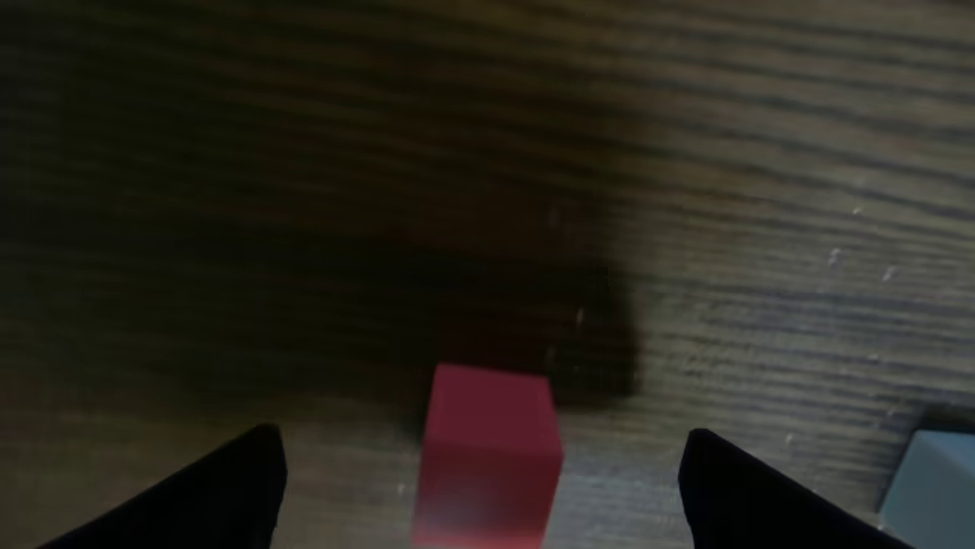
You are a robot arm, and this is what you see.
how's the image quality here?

It's dim and a bit blurry, with a dark shadow over much of the left and middle.

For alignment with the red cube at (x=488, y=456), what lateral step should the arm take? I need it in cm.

right 0.2 cm

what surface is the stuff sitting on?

dark wood-grain surface

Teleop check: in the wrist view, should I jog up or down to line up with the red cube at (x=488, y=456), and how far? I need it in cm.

up 0.6 cm

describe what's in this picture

A red block sits between two dark gripper fingers on a wood-grain surface, with part of a pale blue-grey block at the right edge.

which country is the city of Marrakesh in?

Marrakesh is in Morocco.

